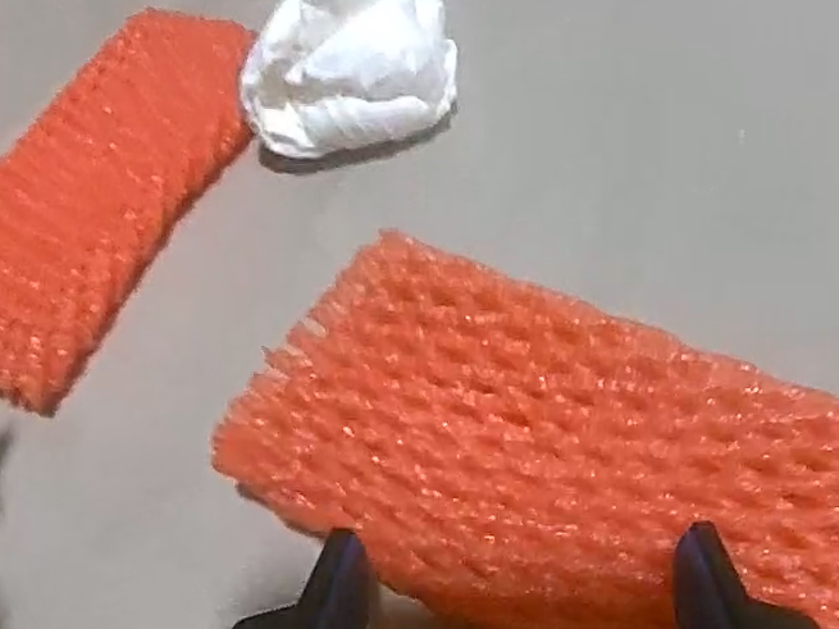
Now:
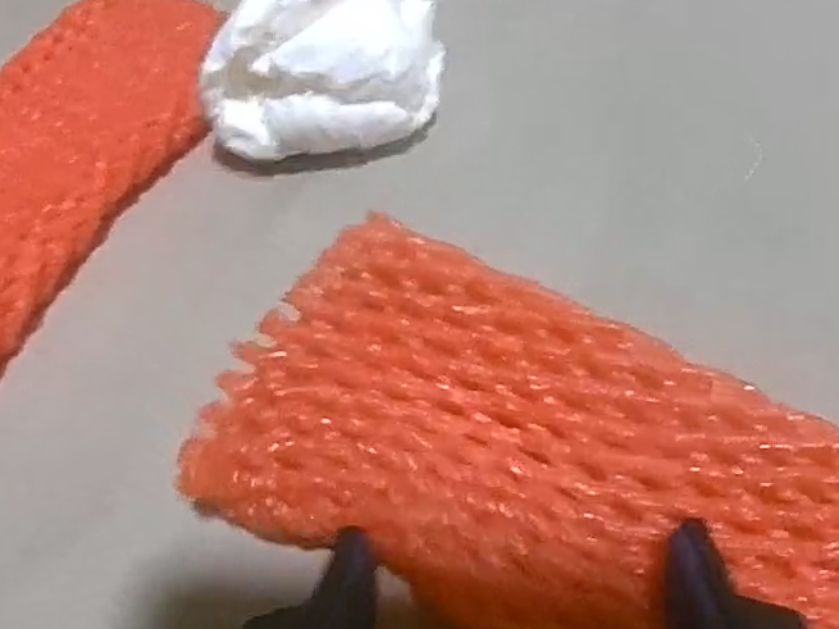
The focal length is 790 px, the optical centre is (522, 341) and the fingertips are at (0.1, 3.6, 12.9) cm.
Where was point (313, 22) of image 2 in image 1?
[334, 32]
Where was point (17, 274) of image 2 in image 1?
[89, 282]
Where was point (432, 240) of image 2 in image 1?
[443, 253]
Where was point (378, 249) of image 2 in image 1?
[392, 266]
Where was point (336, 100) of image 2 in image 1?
[363, 100]
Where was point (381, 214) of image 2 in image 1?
[395, 232]
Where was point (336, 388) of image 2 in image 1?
[357, 396]
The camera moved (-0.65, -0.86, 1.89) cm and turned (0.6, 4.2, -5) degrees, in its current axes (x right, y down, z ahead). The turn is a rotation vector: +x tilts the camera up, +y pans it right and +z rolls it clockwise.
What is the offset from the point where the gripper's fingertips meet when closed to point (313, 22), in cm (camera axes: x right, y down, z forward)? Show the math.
In image 1: (334, 32)
Lens distortion: too large to triangulate
Estimated depth ≈ 17.3 cm
Right of the camera ≈ -5.0 cm
Down from the camera ≈ -7.6 cm
From the fingertips = (right, down, depth) − fingertips = (-5.0, -7.6, 17.3) − (0.1, 3.6, 12.9) = (-5.1, -11.2, 4.4) cm
Between the fingers? no
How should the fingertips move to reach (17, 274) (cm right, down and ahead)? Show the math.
In image 1: (89, 282)
Lens distortion: too large to triangulate
Estimated depth ≈ 16.3 cm
Right of the camera ≈ -12.3 cm
Down from the camera ≈ -1.6 cm
From the fingertips = (right, down, depth) − fingertips = (-12.3, -1.6, 16.3) − (0.1, 3.6, 12.9) = (-12.4, -5.2, 3.4) cm
Between the fingers? no
